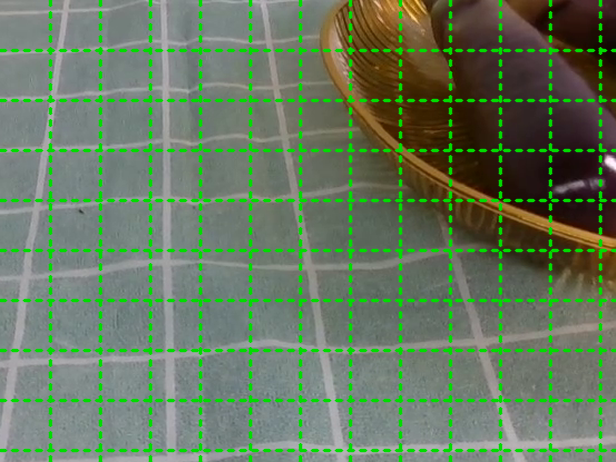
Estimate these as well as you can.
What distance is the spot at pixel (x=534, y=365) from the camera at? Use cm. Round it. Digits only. 30
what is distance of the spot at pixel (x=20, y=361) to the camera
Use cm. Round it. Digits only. 29
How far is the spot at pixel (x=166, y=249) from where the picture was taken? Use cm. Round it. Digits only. 33
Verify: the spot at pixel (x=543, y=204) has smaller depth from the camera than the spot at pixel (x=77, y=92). Yes
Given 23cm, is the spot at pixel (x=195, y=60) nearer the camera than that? No
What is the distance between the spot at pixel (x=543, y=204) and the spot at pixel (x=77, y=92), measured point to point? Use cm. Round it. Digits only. 20
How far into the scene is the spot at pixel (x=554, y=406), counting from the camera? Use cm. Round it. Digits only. 28
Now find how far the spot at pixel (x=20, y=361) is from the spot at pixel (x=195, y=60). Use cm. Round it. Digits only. 19
